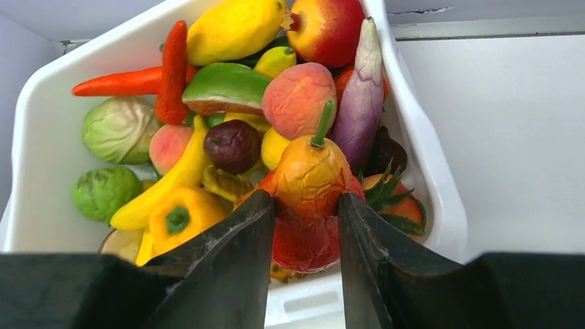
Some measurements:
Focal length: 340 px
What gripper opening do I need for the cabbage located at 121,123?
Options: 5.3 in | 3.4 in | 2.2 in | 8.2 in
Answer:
3.4 in
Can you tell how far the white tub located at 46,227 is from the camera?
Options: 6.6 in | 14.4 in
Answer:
14.4 in
